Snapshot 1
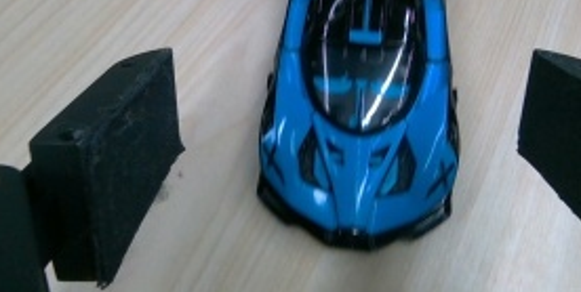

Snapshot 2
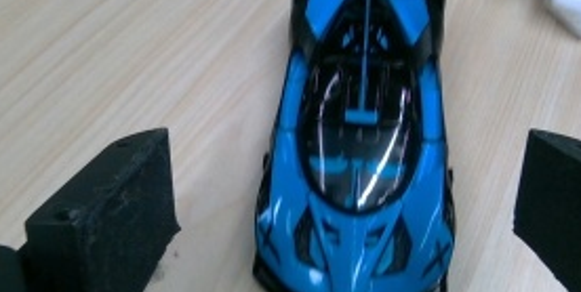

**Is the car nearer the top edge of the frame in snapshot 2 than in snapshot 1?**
no

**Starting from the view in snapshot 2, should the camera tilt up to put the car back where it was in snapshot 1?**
no

